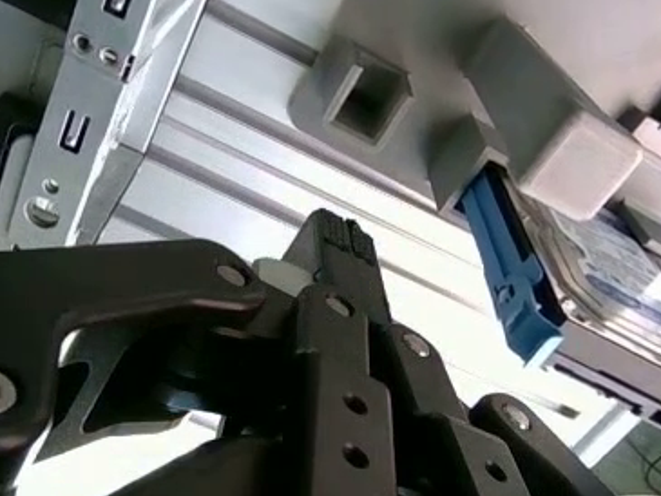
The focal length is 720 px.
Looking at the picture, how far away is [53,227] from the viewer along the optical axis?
198 millimetres

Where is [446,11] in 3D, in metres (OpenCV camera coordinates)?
(0.052, -0.106, 0.336)

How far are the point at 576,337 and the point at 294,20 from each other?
0.196 meters

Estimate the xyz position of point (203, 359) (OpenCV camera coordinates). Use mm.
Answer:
(-20, 17, 109)

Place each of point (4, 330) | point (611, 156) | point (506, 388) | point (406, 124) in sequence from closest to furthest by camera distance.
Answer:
1. point (4, 330)
2. point (611, 156)
3. point (406, 124)
4. point (506, 388)

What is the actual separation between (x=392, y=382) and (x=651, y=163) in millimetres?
289

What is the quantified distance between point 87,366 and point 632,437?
166.4cm

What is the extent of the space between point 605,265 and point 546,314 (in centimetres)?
6.6

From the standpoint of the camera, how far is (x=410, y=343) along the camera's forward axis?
0.420ft

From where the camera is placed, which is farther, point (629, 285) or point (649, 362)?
point (629, 285)

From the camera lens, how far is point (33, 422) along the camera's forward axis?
0.069 metres

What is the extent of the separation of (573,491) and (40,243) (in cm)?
15.7

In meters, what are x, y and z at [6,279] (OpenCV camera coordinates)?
(-0.040, 0.004, 0.087)

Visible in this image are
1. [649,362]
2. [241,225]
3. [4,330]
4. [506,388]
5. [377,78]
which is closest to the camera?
[4,330]

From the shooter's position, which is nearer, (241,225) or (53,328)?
(53,328)

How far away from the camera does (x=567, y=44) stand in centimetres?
34.2

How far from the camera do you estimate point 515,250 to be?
0.274 m

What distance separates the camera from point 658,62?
0.345 metres

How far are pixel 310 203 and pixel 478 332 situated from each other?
0.423 feet

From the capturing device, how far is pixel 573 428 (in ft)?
1.514

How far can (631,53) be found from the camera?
13.51 inches

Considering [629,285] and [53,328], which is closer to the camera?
[53,328]

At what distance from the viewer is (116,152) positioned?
1.127 feet
